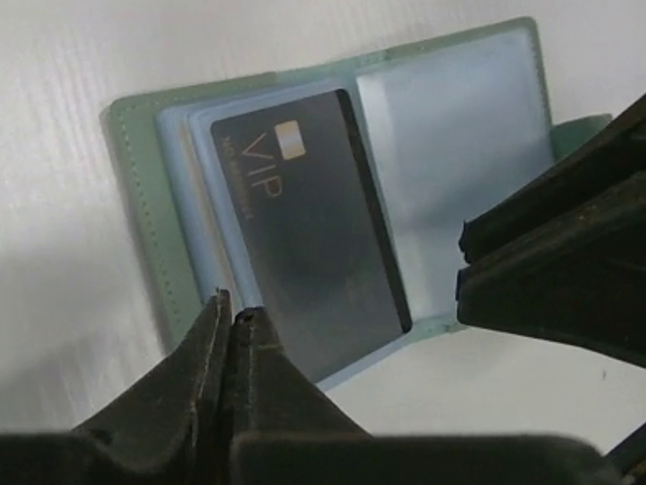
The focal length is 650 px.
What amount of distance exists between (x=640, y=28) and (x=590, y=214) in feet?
0.82

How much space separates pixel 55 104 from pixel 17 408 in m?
0.08

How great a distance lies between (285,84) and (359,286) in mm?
69

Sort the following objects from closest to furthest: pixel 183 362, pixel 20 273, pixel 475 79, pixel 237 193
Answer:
pixel 183 362 → pixel 20 273 → pixel 237 193 → pixel 475 79

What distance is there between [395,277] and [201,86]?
90 millimetres

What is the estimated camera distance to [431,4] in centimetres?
25.6

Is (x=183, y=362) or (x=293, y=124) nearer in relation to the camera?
(x=183, y=362)

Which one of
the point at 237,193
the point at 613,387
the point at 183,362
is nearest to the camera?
the point at 183,362

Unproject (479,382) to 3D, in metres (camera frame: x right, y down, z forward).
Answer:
(0.062, 0.056, 0.264)

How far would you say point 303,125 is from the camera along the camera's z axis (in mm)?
202

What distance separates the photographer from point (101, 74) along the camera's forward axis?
180 millimetres

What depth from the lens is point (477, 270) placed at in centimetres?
15.7

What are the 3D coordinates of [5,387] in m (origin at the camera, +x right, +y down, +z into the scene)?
(-0.083, 0.038, 0.162)

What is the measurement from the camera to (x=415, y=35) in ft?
0.82

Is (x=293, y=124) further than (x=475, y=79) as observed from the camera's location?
No

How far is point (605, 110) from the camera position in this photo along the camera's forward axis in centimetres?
32.1

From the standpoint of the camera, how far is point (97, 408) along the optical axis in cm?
17.6

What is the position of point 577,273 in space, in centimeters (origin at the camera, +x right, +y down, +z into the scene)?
(5.5, 0.7, 14.4)

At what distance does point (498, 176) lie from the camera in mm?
231

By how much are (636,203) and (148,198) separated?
121mm

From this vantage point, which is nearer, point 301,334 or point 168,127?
point 168,127

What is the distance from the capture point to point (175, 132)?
0.18 m

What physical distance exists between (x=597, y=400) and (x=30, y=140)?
26.9cm
